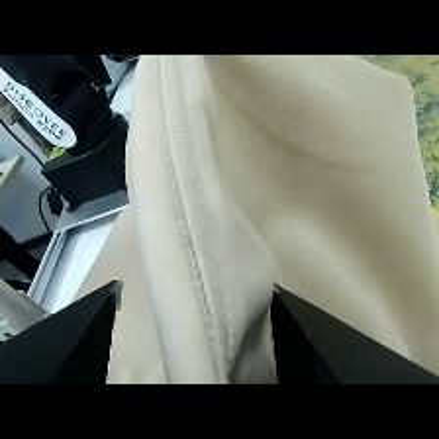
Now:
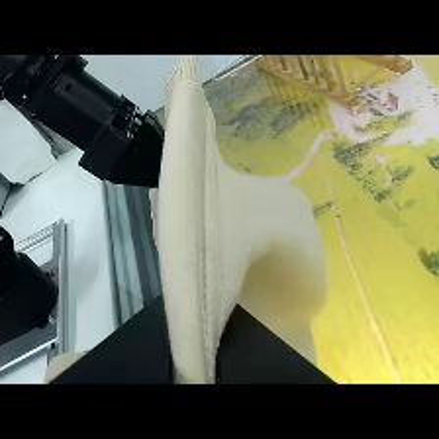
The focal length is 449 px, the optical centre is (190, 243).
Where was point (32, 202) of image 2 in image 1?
[147, 75]
